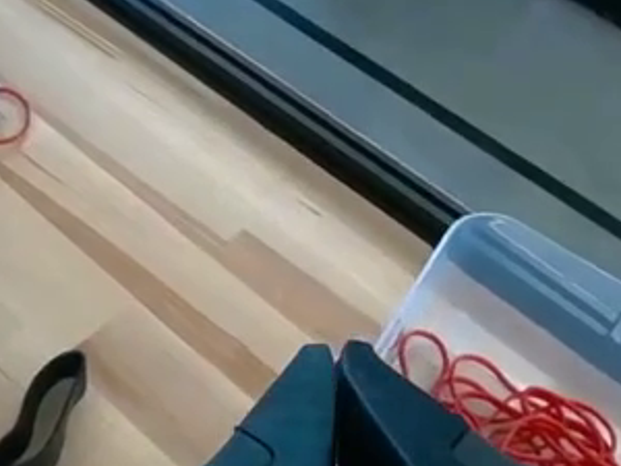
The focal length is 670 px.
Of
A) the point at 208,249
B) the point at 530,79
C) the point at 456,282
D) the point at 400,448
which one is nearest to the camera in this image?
the point at 400,448

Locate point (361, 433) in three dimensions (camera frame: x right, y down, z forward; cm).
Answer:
(0.6, 2.5, 8.2)

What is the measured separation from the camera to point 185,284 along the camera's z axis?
1.046ft

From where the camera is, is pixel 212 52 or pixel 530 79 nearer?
pixel 212 52

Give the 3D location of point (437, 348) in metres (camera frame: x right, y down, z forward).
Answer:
(0.061, 0.056, 0.325)

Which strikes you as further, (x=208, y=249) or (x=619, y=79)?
(x=619, y=79)

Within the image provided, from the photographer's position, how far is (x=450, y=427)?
2.93 inches

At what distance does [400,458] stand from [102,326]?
0.816 ft

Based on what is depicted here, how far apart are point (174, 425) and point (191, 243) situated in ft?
0.320

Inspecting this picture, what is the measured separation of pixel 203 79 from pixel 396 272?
0.562 feet

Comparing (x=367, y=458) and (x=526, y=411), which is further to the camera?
(x=526, y=411)

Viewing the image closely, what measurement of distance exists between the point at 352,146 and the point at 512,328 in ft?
0.437

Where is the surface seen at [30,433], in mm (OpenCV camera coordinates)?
(-103, 74, 238)

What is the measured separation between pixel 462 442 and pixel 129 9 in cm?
41.5

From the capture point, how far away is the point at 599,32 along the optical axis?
2469 millimetres

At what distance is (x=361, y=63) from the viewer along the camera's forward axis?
6.623ft

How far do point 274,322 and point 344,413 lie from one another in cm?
23.2

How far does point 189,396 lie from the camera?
0.282m

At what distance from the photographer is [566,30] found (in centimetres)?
242.7

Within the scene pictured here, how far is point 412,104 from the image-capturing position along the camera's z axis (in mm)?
1933

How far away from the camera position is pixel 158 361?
29.0 cm

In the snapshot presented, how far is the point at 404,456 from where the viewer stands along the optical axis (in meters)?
0.068

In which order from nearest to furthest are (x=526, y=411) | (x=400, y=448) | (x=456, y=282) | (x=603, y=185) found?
(x=400, y=448)
(x=526, y=411)
(x=456, y=282)
(x=603, y=185)
